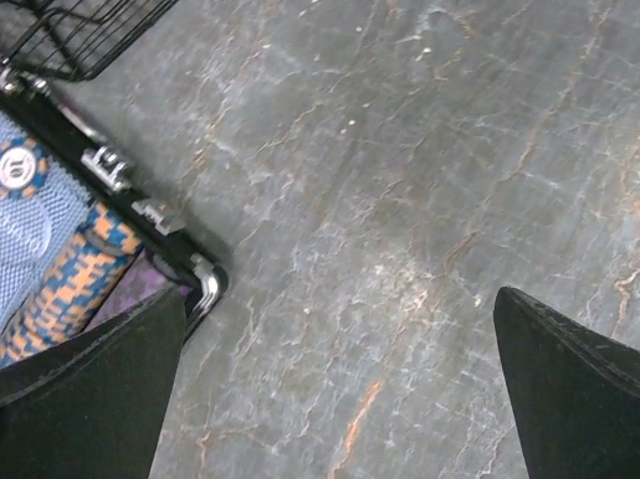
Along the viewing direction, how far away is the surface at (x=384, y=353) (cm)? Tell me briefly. It's about 33.8cm away.
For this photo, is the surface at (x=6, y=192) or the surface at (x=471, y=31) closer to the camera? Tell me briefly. Should be the surface at (x=471, y=31).
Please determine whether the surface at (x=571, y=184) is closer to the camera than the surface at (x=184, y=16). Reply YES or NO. YES
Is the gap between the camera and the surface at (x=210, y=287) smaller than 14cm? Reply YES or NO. NO
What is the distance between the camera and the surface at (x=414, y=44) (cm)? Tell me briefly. The depth is 31.3cm.
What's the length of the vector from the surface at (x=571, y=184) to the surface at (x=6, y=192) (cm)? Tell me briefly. 34.8cm or so.
